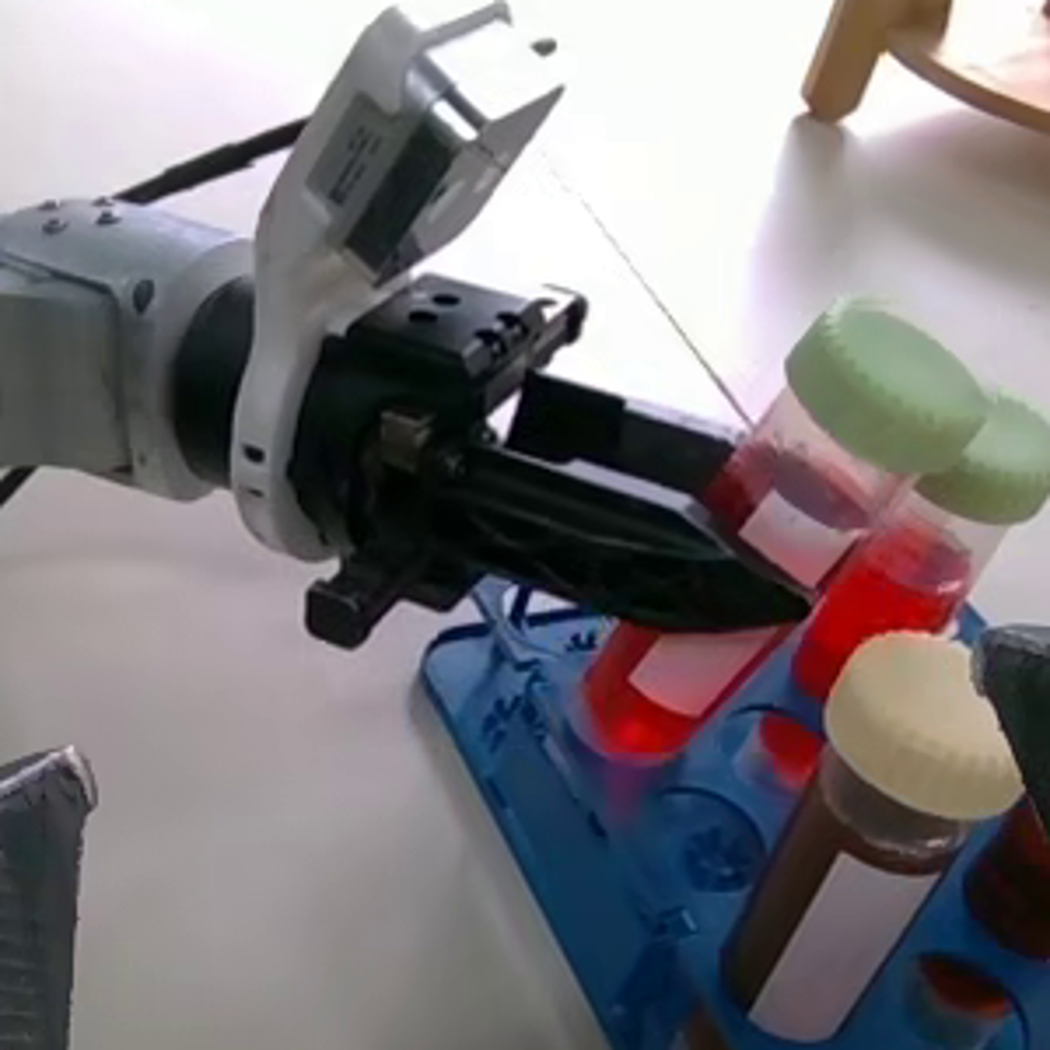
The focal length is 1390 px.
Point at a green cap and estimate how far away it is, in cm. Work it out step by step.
Location: (876, 383)
Edges: (806, 331), (965, 451)
Apparent size = √((965 - 806)² + (451 - 331)²) = 199 px
Physical size ≈ 3.6 cm
Distance from the camera = focal length · physical size / apparent size = 1390 · 3.6 / 199 = 25.1 cm
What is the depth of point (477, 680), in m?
0.356
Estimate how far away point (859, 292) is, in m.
0.554
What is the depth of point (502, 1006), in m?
0.301
